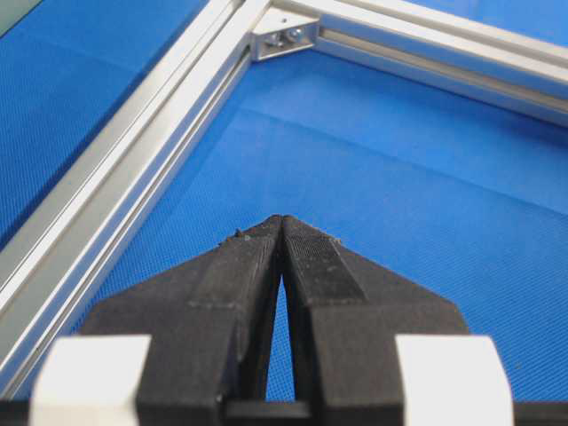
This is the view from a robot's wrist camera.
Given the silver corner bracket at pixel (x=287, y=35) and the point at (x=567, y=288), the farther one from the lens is the silver corner bracket at pixel (x=287, y=35).
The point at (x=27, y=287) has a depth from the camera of 0.197 m.
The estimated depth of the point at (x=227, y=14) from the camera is 0.302 m.
